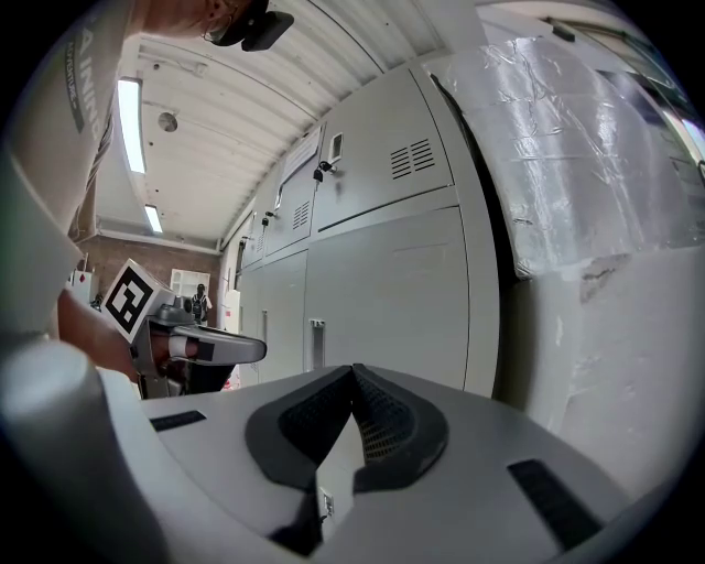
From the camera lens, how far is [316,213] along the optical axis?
13.59 inches

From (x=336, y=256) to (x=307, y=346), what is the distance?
187mm

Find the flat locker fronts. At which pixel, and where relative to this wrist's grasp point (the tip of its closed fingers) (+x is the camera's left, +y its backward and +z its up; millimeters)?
(387, 275), offset (-50, -113, 62)

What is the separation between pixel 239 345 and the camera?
15.2 centimetres

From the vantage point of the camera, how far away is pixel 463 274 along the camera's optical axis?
15.9 centimetres

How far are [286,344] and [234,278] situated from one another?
397.2 centimetres

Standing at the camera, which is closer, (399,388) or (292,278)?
(399,388)

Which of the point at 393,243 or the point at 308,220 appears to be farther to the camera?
the point at 308,220

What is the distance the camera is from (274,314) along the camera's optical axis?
42.6cm

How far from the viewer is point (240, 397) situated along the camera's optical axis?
0.180 ft

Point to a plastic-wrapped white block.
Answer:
(599, 165)

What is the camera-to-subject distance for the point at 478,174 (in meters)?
0.150

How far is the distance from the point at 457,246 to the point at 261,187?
36.70 inches

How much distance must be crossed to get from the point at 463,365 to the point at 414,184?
0.232 meters

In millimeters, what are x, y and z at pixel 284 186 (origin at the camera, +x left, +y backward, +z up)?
(242, -506, 331)

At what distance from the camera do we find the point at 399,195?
218mm

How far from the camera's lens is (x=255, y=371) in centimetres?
51.0

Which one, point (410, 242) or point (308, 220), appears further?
point (308, 220)

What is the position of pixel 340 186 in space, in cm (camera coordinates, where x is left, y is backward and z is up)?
(2.7, -30.4, 19.0)
